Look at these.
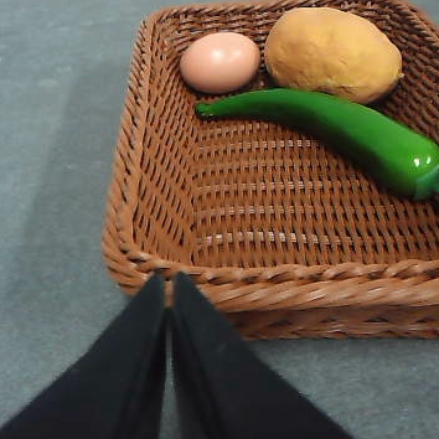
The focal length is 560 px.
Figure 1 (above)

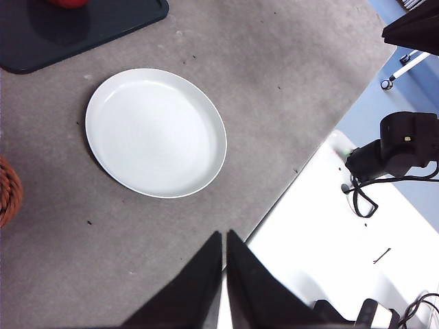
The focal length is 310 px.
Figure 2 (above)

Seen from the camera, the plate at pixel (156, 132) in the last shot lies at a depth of 42.0 centimetres.
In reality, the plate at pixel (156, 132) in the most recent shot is 18.9 centimetres wide.
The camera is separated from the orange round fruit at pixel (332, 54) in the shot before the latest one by 35.4 centimetres.
